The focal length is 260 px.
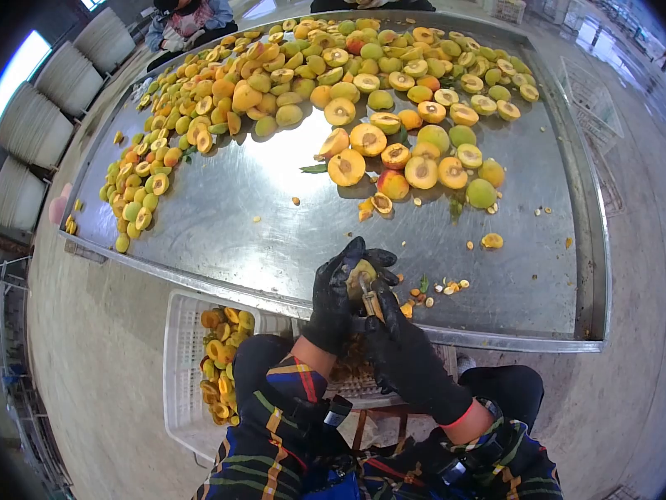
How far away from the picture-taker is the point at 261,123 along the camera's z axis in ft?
1.883

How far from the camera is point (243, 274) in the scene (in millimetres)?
486

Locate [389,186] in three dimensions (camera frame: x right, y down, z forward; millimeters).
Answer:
(101, -115, 447)

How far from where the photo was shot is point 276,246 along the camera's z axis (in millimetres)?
485

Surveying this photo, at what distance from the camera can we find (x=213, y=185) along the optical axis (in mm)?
575

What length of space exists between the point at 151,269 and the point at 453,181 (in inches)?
26.46

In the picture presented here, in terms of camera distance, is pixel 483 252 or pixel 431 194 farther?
pixel 431 194

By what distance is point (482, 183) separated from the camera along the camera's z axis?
0.403 m

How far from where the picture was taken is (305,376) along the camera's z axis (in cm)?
28.2

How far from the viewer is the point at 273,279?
467 millimetres

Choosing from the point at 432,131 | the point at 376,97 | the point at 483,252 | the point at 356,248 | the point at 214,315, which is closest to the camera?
the point at 356,248

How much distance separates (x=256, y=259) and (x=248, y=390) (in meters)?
0.257

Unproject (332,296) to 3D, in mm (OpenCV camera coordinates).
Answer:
(-1, 53, 292)

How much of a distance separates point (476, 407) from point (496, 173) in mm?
414

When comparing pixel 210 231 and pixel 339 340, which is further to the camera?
pixel 210 231

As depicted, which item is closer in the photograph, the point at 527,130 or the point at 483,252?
the point at 483,252

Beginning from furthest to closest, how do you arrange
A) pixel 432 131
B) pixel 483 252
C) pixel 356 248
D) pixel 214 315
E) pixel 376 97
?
pixel 214 315, pixel 376 97, pixel 432 131, pixel 483 252, pixel 356 248

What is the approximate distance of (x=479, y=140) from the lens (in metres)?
0.459

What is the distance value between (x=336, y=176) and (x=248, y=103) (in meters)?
0.325

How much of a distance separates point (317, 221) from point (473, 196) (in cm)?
29.6

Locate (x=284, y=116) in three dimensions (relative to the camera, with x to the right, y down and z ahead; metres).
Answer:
(-0.119, -0.319, 0.547)

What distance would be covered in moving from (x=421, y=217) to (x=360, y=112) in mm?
300

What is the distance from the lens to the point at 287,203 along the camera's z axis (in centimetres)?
51.0
